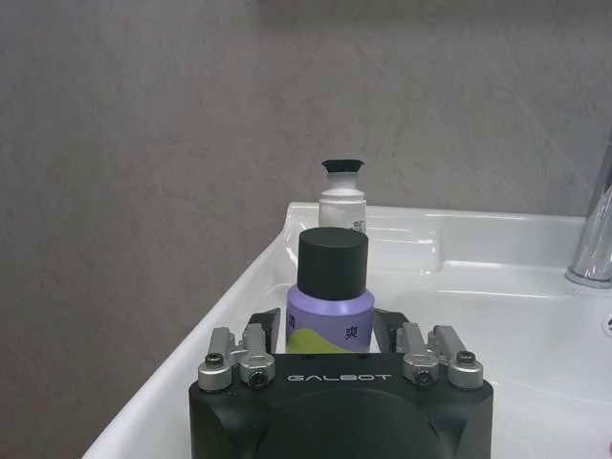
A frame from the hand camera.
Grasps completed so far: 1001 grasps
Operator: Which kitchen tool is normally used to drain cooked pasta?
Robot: A colander
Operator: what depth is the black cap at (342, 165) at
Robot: 315 millimeters.
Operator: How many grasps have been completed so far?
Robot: 1001 grasps
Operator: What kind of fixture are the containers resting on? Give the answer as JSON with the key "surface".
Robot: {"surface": "white sink"}
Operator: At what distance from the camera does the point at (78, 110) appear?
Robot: 563 millimeters.
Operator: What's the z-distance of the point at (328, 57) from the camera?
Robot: 495 millimeters.
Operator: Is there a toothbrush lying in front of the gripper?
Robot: No, there is no toothbrush there.
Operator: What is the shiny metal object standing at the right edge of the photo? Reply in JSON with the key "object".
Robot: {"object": "faucet"}
